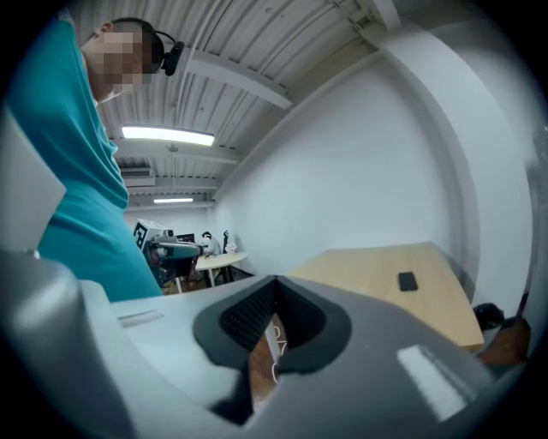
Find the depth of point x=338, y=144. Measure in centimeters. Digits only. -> 113.3
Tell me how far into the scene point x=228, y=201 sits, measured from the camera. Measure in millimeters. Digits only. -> 3543
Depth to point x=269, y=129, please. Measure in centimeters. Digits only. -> 175.1
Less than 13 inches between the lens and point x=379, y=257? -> No.
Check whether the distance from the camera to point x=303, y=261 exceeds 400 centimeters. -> No.
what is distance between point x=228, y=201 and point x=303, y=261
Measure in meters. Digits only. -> 2.766
